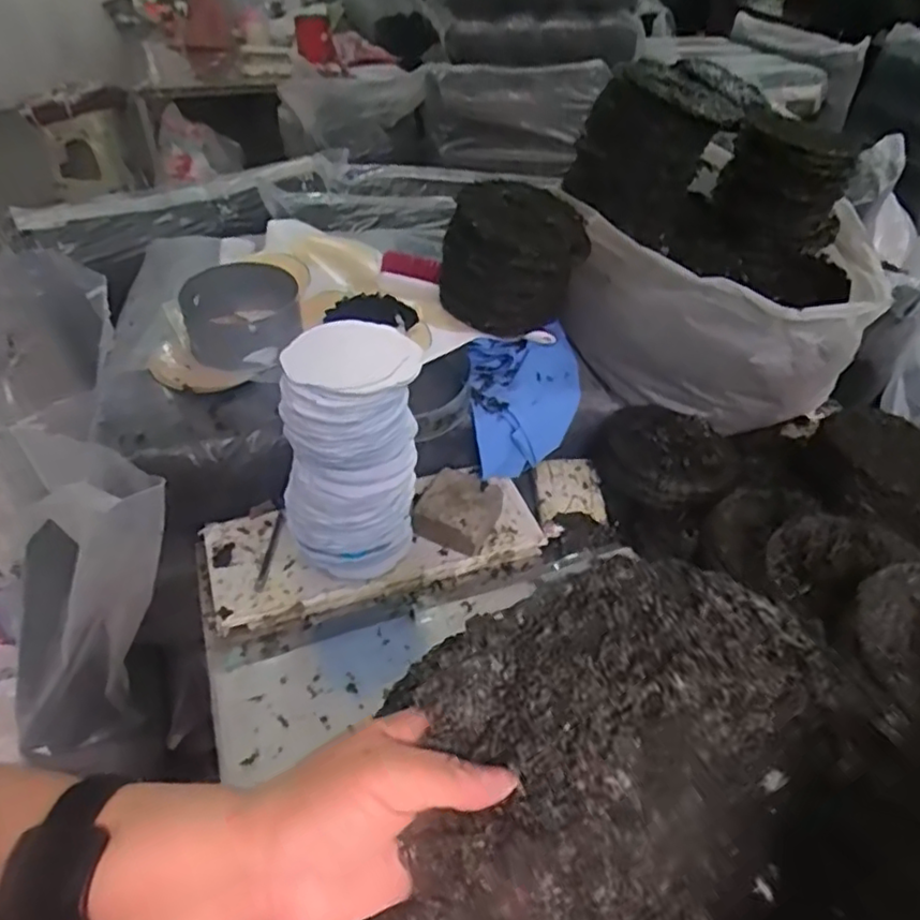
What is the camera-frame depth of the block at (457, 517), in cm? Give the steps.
Edge pixels: (420, 493), (494, 528)
Real span across the view ≈ 11.3 cm
Apparent span = √((494 − 420)² + (528 − 493)²) = 82 px
Focal length ≈ 670 px
Depth = focal length × real span ÷ apparent span = 670 × 11.3 ÷ 82 = 92.3 cm
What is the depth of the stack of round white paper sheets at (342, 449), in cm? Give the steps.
Edge pixels: (352, 320), (344, 579)
Real span across the view ≈ 31.3 cm
Apparent span = √((352 − 344)² + (579 − 320)²) = 259 px
Depth = focal length × real span ÷ apparent span = 670 × 31.3 ÷ 259 = 81.0 cm
